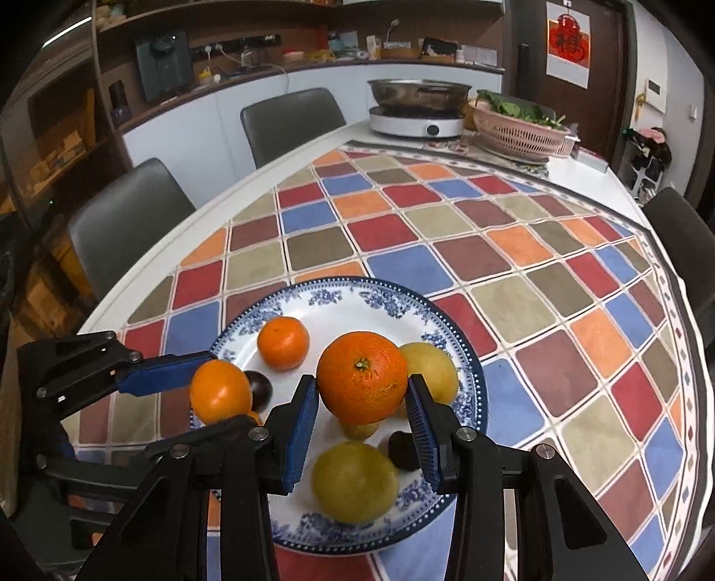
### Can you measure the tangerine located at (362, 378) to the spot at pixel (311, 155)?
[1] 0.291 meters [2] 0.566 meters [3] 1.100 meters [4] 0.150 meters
2

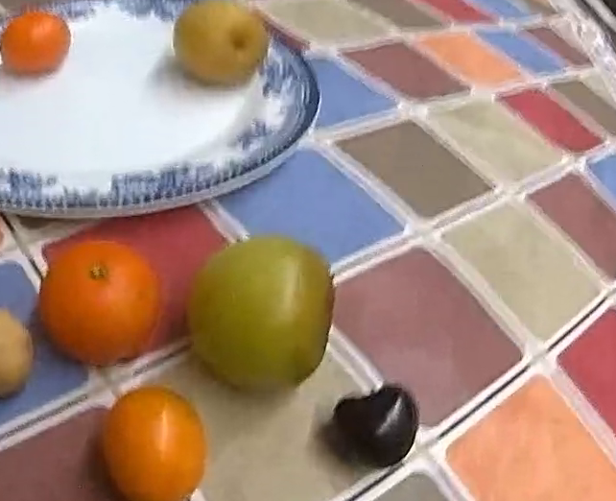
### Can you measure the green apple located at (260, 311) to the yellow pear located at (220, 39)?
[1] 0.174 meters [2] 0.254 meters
1

